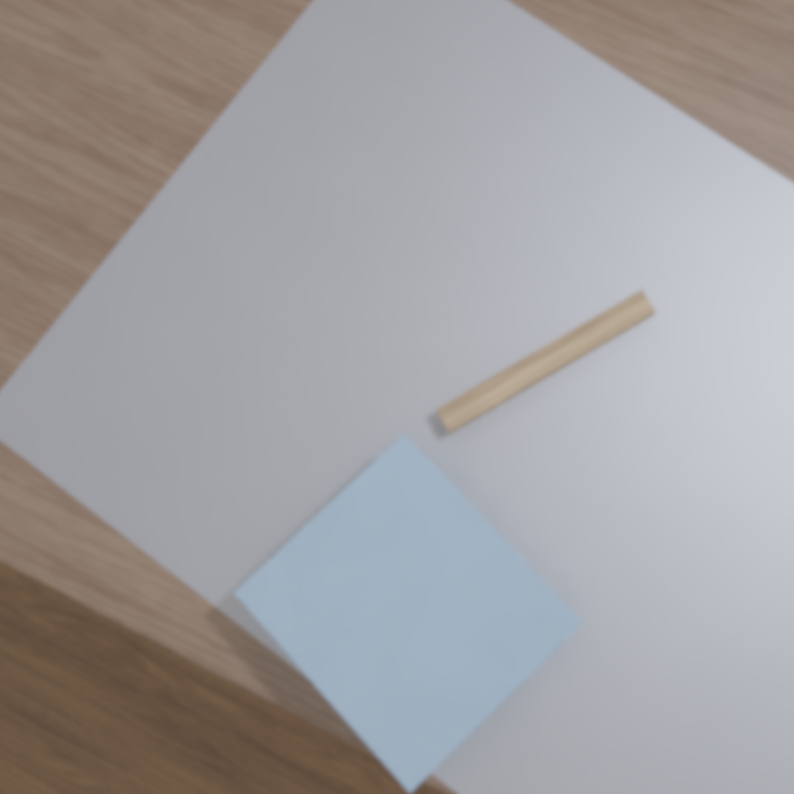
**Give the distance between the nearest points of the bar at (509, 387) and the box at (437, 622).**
22 mm

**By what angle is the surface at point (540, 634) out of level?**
0 deg

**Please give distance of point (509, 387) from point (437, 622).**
155 mm

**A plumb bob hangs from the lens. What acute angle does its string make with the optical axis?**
11 deg

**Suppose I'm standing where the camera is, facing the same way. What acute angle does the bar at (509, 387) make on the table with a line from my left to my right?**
30 deg

